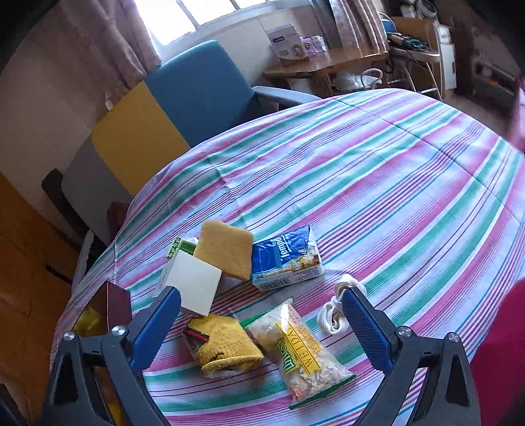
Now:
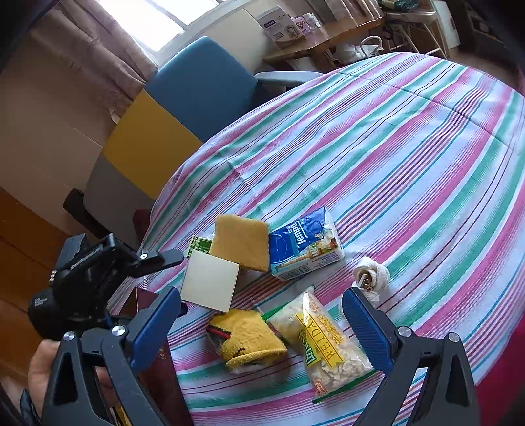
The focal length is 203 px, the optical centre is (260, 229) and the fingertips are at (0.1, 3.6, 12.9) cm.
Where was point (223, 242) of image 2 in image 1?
[208, 247]
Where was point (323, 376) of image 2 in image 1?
[301, 382]
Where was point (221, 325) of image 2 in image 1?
[200, 328]
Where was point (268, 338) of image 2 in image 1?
[246, 344]
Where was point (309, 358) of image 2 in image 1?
[287, 365]
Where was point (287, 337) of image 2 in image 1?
[264, 345]
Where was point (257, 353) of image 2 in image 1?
[235, 358]
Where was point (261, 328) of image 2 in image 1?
[240, 334]
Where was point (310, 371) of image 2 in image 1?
[288, 377]
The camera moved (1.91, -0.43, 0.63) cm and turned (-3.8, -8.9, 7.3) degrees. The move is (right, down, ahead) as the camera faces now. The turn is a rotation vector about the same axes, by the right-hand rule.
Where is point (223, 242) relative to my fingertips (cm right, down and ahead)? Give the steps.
In image 1: (208, 247)
Lens distortion: small
With the camera's turn undone = (208, 247) rotated by (3.8, 8.9, -7.3) degrees = (242, 237)
Shift in x = 242 - 223 = 19 px
Pixels from centre = 242 - 260 = -18 px
Depth = (focal length * move right - pixels from centre * move ahead) / shift = (203 * 1.91 - (-18) * 0.63) / 19 = (387.73 - (-11.34)) / 19 = 399.07 / 19 = 21.0 cm
Right of the camera = (x - centre x) * depth / focal length = (223 - 260) * 21.0 / 203 = -3.8 cm
Down from the camera = (y - centre y) * depth / focal length = (242 - 229) * 21.0 / 203 = 1.3 cm
From the fingertips = (right, down, depth) - fingertips = (-3.8, 1.3, 21.0) - (0.1, 3.6, 12.9) = (-3.9, -2.3, 8.1) cm
Would the fingertips close on that exact spot? no
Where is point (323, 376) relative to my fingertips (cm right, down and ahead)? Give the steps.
In image 1: (301, 382)
Lens distortion: noticeable, but triangulation still works here
With the camera's turn undone = (301, 382) rotated by (3.8, 8.9, -7.3) degrees = (351, 361)
Shift in x = 351 - 323 = 28 px
Pixels from centre = 351 - 260 = 91 px
Depth = (focal length * move right - pixels from centre * move ahead) / shift = (203 * 1.91 - 91 * 0.63) / 28 = (387.73 - 57.33) / 28 = 330.4 / 28 = 11.8 cm
Right of the camera: about 4.8 cm
Down from the camera: about 11.1 cm
From the fingertips = (right, down, depth) - fingertips = (4.8, 11.1, 11.8) - (0.1, 3.6, 12.9) = (4.7, 7.5, -1.1) cm
Would the fingertips close on that exact spot? no
